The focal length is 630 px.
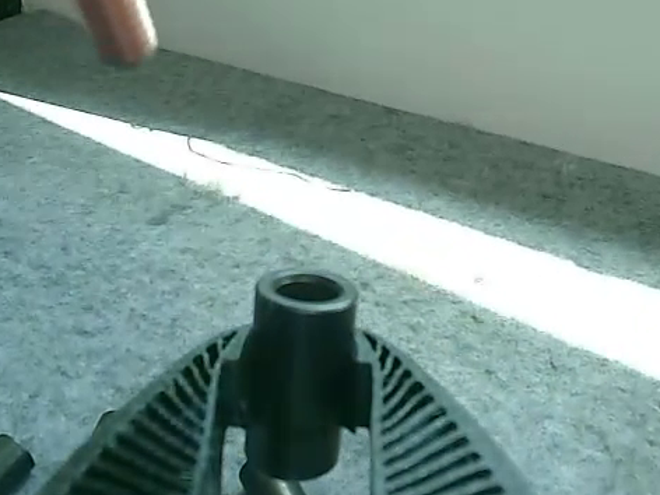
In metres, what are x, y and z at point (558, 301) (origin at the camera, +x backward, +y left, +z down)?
(-0.324, -0.117, 0.027)

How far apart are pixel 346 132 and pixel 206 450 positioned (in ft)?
1.316

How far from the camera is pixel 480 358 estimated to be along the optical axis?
0.954 ft

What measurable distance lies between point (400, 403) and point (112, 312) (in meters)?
0.239

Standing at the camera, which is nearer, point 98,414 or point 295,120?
point 98,414

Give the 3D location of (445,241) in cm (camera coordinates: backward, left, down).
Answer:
(-36.4, -6.7, -0.4)

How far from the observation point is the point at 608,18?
40.2cm

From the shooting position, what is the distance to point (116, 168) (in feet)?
1.389

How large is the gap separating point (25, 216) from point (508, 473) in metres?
0.357

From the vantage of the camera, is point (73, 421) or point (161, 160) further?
point (161, 160)

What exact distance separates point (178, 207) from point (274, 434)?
0.290 m

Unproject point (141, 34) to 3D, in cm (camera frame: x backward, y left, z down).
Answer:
(-8.8, 2.6, -3.0)

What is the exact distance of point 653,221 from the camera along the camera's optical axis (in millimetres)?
384

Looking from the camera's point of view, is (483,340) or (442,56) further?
(442,56)

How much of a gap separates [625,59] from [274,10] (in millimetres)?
281

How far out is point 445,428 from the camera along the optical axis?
0.096 metres

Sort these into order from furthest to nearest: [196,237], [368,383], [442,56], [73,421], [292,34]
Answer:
[292,34] > [442,56] > [196,237] > [73,421] > [368,383]

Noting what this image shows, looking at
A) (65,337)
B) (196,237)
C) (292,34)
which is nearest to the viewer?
(65,337)

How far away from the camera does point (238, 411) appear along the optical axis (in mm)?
115

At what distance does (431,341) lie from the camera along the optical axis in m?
0.299

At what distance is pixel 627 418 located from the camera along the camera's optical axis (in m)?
0.265

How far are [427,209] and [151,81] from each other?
29.4 centimetres

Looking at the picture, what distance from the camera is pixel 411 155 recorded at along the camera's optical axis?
0.446m
